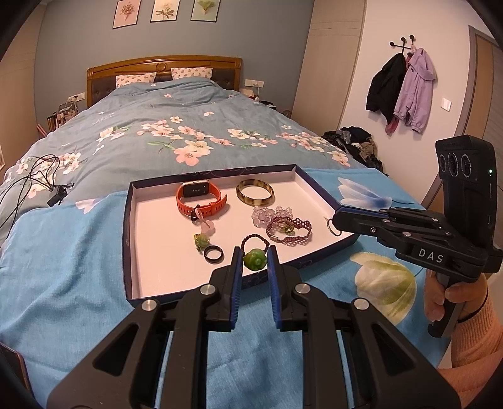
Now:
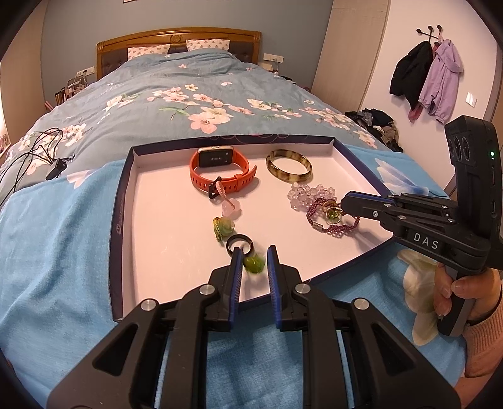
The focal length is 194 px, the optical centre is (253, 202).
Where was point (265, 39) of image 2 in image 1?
[245, 65]
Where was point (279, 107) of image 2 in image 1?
[257, 135]
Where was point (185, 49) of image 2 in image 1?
[170, 78]
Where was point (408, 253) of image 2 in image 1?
[362, 256]
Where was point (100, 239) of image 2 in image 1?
[111, 252]
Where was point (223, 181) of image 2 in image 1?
[201, 208]
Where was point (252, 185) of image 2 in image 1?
[224, 209]
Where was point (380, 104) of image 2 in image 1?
[357, 121]
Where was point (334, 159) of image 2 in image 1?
[297, 182]
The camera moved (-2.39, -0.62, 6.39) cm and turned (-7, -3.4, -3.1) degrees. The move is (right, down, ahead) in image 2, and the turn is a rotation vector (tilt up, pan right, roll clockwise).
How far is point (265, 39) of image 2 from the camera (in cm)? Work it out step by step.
Same point in image 1: (245, 65)
Lens distortion: too large to triangulate
Depth by eye ≈ 162.5 cm
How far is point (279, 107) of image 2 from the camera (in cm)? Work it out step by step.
Same point in image 1: (257, 135)
Lens distortion: too large to triangulate
Depth by eye ≈ 74.0 cm
